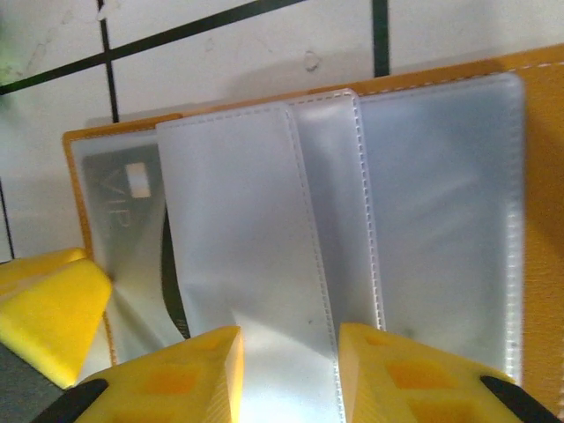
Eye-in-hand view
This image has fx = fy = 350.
Input: What's the distance from my viewpoint to the card holder near (249, 264)? No need to be exact.
Output: In this image, the depth of the card holder near (249, 264) is roughly 4 inches.
Input: Which way is the card holder near (249, 264) from the gripper, left or right?
Output: To bring the tool in line with the card holder near (249, 264), nudge it left.
Input: Looking at the wrist feed, should the fingers be moved up or down to point at the card holder near (249, 264)?
Output: Pointing the TCP at the card holder near (249, 264) means moving it in the image up.
